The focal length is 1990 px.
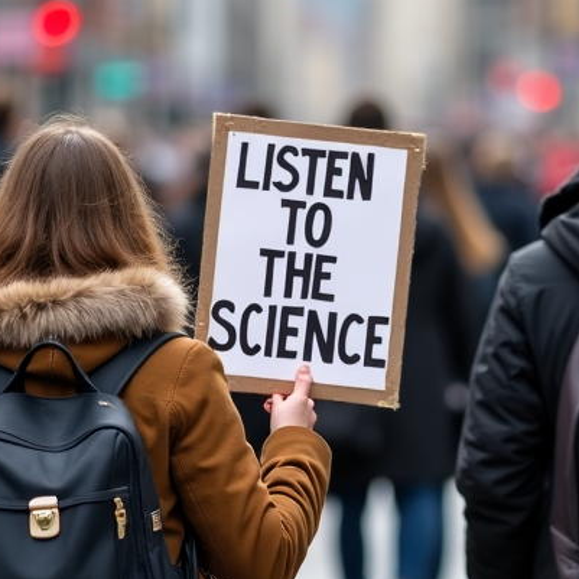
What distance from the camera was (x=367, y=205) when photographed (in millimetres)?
3801

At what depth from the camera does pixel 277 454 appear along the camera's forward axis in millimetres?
3444

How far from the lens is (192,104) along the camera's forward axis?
79672 millimetres

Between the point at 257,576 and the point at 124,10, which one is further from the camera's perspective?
the point at 124,10

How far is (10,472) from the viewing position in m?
2.92

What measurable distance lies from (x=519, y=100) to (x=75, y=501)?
5686cm

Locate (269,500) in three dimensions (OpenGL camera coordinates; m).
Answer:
(-0.03, -0.34, -3.23)

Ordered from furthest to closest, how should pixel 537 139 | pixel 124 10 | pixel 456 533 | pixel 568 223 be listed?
1. pixel 124 10
2. pixel 537 139
3. pixel 456 533
4. pixel 568 223

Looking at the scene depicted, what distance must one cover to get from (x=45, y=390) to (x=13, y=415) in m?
0.12

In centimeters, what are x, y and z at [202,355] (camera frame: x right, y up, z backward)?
(-14, -11, -315)

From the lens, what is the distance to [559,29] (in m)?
77.7

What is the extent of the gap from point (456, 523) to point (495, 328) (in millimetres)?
6954

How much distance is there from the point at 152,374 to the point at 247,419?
13.7 ft

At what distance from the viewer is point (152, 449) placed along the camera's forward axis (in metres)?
3.10

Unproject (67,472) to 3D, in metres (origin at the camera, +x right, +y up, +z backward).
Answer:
(-0.33, -0.27, -2.92)

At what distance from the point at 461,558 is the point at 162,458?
6576 mm

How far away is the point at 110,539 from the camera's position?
292 cm

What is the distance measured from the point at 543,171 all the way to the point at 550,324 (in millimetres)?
21295

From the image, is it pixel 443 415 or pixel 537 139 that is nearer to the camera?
pixel 443 415

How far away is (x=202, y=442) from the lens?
3.12 meters

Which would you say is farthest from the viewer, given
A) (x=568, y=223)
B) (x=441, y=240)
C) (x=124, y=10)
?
(x=124, y=10)

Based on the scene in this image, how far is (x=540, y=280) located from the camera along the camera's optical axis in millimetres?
3710

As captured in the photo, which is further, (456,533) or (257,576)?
(456,533)
